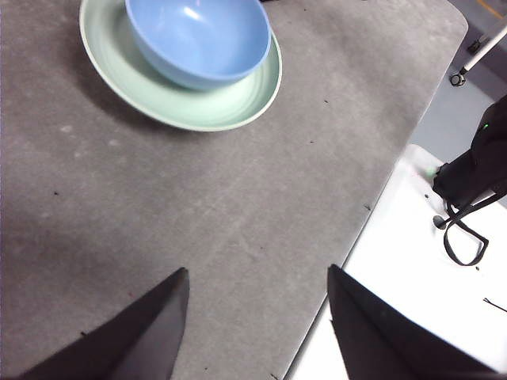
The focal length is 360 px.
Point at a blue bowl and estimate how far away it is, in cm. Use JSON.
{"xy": [198, 39], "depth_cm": 42.4}
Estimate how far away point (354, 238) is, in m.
0.41
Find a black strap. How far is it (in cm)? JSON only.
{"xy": [477, 234], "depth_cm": 46.7}
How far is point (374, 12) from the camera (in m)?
0.65
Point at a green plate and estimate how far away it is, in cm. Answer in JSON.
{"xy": [198, 112], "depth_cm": 40.3}
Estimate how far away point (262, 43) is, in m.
0.40
